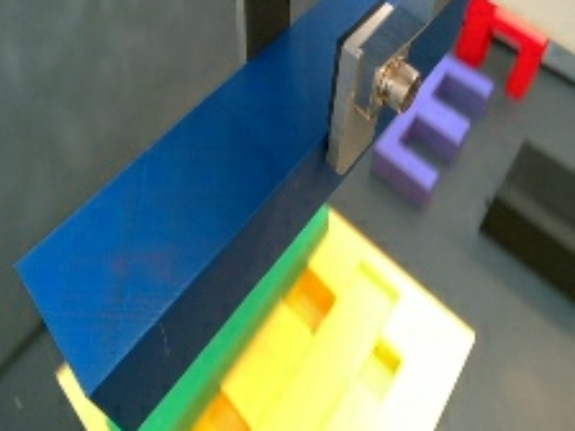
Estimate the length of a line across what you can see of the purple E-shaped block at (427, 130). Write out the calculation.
Actual span ≈ 15.5 cm
Edges: (393, 185), (467, 68)
Span in the image = √((467 − 393)² + (185 − 68)²) = 138 px
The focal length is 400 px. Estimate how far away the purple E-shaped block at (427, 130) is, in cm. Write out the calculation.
Depth = focal length × actual span ÷ span in the image = 400 × 15.5 ÷ 138 = 44.9 cm
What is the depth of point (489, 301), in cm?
38.0
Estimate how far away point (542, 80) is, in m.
0.517
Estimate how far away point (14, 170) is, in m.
0.367
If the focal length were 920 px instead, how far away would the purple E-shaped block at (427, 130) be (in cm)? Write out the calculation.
Depth = focal length × actual span ÷ span in the image = 920 × 15.5 ÷ 138 = 103.3 cm
